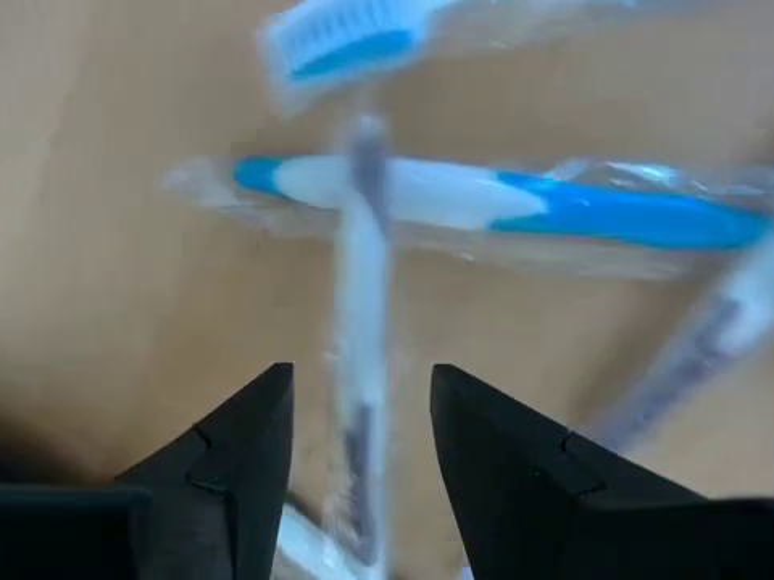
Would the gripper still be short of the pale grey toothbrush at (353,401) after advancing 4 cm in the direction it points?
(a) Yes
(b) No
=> (b) No
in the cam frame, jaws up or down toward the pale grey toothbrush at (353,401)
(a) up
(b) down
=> (b) down
